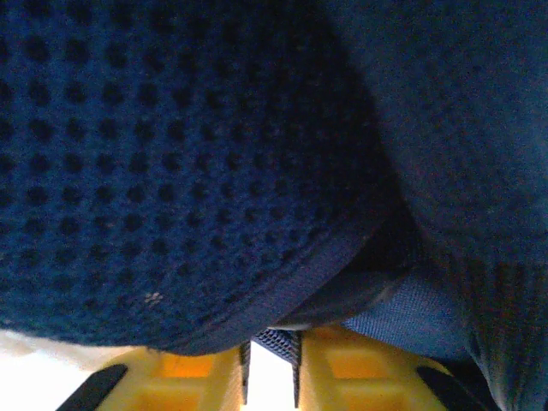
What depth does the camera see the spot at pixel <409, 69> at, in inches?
2 in
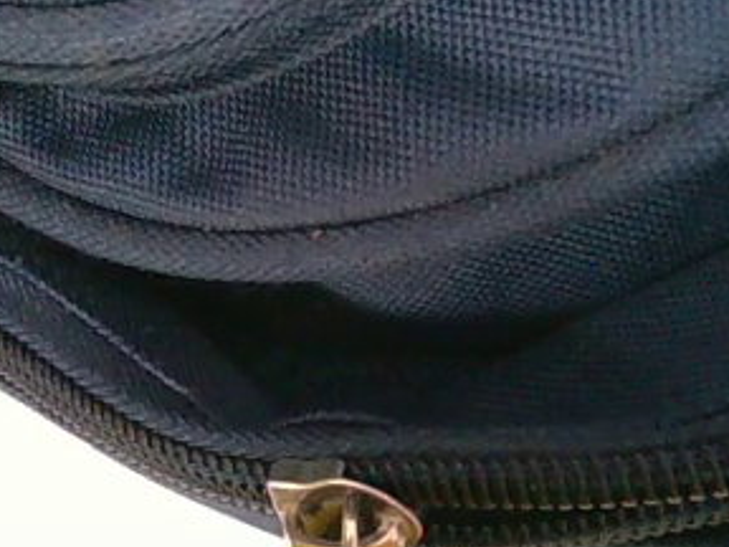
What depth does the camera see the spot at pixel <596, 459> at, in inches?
4 in
